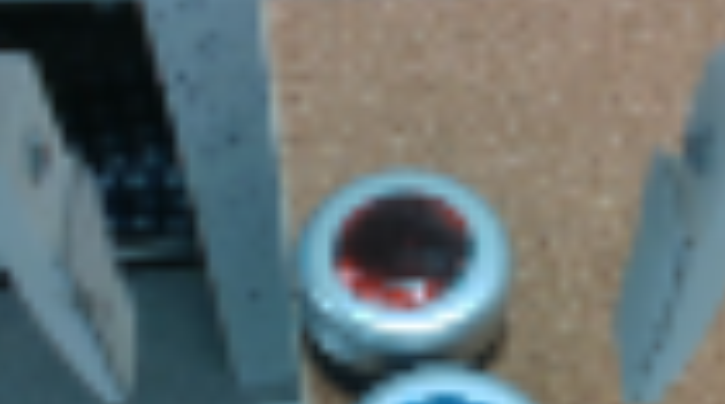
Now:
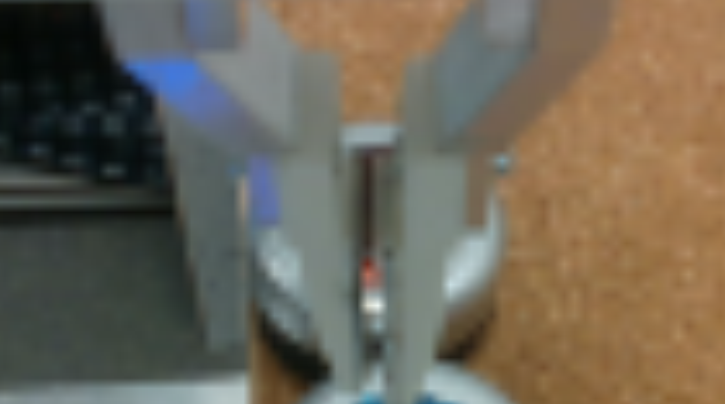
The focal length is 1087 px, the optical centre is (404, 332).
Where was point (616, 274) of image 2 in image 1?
[610, 287]
